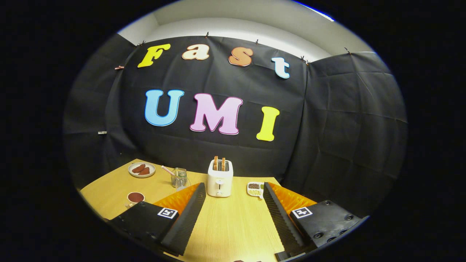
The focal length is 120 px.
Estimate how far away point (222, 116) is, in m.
0.81
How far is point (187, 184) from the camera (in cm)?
58.3
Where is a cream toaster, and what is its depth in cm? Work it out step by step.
Location: (219, 177)
Edges: (207, 177), (232, 179)
Size in the image = √((232 - 207)² + (179 - 177)²) = 25 px
Physical size ≈ 11.5 cm
Depth = focal length × physical size / size in the image = 120 × 11.5 / 25 = 55.2 cm
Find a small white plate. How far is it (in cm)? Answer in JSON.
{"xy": [153, 168], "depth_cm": 66.1}
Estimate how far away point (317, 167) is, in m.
0.73
